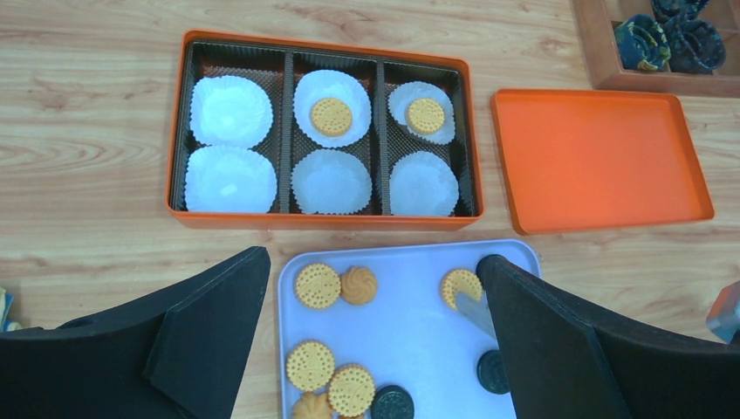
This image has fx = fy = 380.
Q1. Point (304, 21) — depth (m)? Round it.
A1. 0.48 m.

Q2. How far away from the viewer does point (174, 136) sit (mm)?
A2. 362 mm.

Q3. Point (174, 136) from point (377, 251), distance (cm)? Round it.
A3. 24 cm.

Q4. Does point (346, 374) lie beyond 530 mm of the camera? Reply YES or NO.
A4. NO.

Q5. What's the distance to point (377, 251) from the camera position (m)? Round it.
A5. 0.42 m.

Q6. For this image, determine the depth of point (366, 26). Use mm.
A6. 499 mm.

